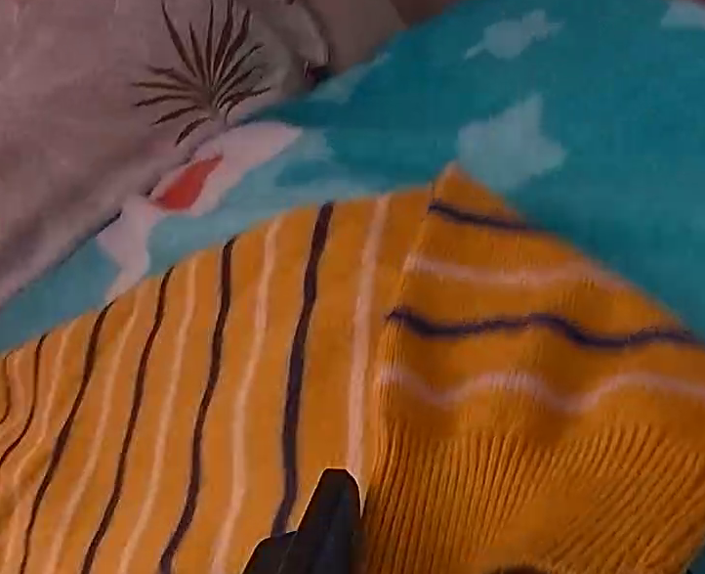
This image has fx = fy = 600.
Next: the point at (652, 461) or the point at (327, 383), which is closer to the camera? The point at (652, 461)
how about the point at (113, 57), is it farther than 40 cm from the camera No
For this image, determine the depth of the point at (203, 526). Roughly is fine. 16 cm
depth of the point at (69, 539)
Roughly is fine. 19 cm
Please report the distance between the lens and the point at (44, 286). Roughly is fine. 36 cm
